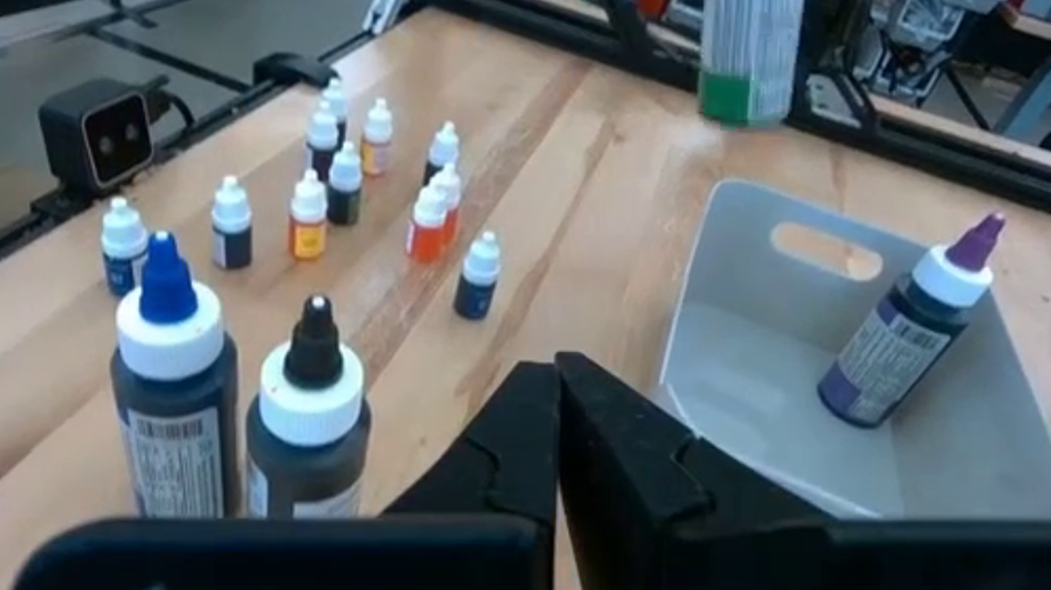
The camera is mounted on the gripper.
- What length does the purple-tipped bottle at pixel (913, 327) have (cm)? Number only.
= 11.9
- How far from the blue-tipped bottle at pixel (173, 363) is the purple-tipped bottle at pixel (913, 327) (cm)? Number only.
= 29.9
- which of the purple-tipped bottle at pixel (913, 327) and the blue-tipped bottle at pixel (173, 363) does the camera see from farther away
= purple-tipped bottle
